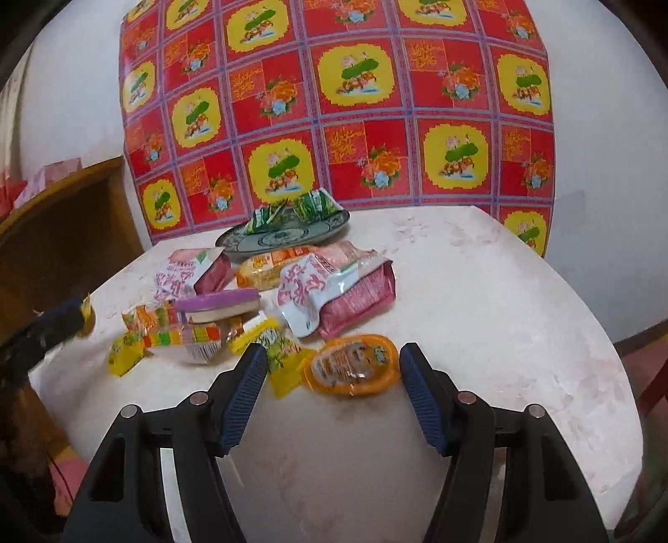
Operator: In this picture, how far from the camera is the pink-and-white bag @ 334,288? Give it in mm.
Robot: 140 mm.
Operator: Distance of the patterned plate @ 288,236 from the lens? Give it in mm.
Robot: 319 mm.
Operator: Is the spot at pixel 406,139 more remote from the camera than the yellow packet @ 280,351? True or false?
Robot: True.
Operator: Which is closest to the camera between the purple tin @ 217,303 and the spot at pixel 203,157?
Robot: The purple tin @ 217,303.
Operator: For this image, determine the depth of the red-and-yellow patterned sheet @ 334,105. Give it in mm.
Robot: 329 mm.
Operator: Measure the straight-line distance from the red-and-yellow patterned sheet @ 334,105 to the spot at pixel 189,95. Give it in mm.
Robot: 278 mm.
